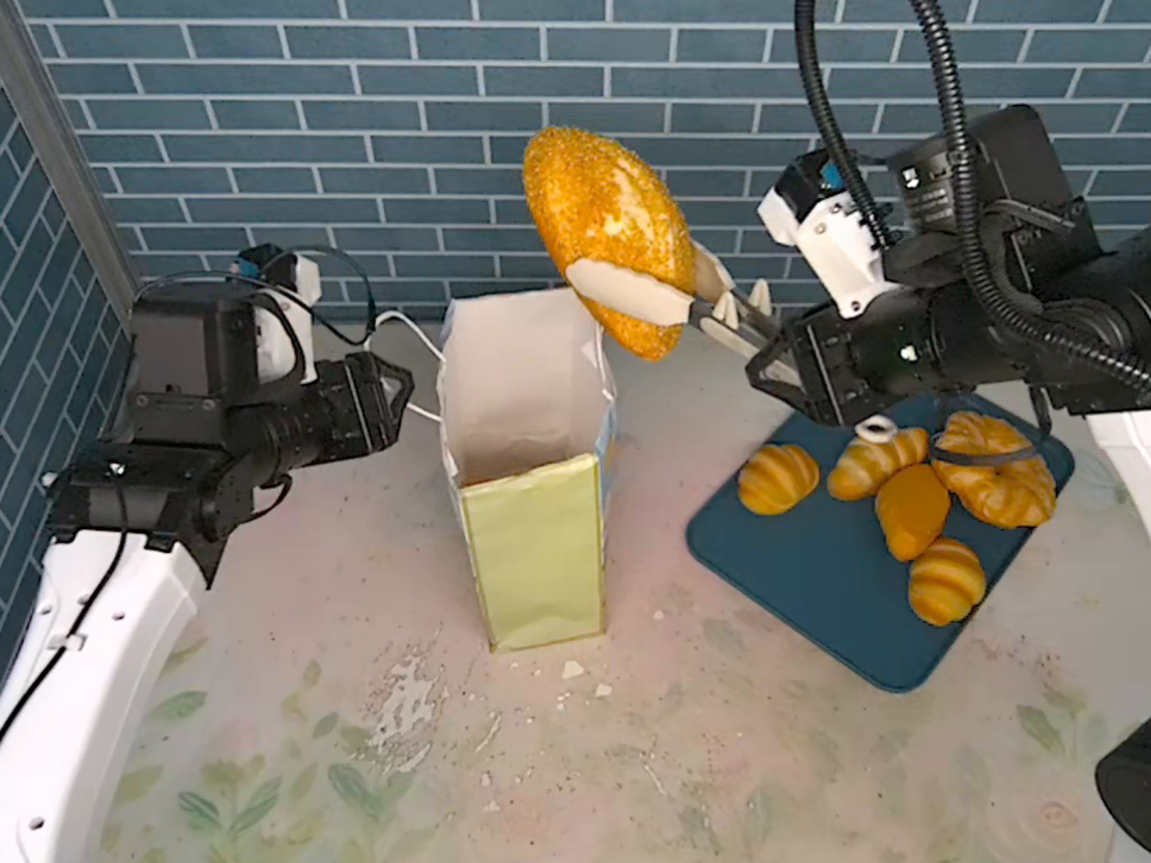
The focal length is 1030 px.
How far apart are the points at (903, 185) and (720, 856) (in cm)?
59.8
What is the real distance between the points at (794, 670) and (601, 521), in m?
0.265
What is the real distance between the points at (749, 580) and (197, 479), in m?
0.617
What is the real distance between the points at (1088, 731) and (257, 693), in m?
0.755
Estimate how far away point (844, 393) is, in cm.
56.3
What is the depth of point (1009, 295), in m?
0.440
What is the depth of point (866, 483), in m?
1.062
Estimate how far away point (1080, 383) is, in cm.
42.9
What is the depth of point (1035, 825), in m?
0.870
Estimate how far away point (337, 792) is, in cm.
88.8
